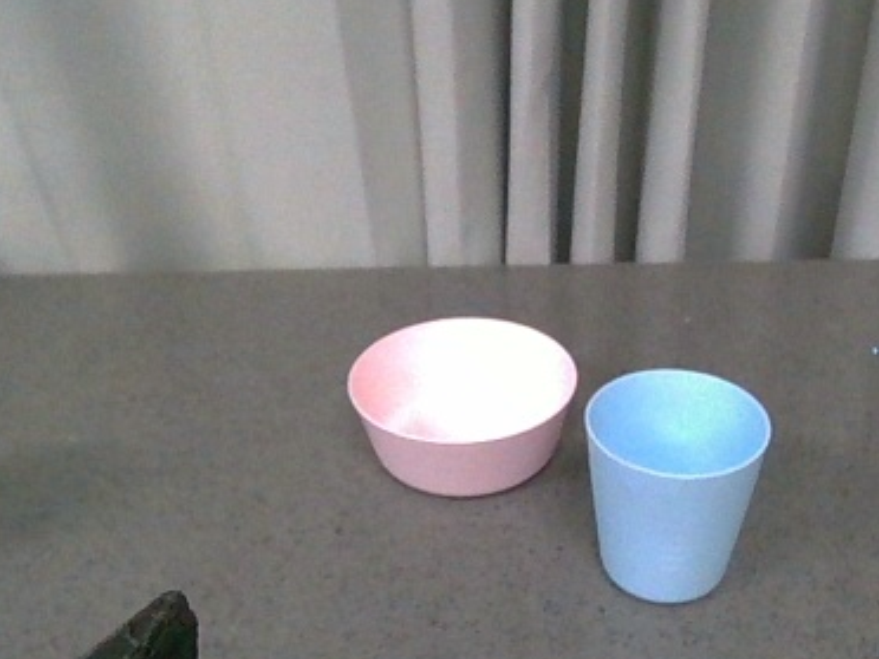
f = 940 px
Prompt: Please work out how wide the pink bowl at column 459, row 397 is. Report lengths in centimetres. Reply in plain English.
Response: Close to 11 cm.

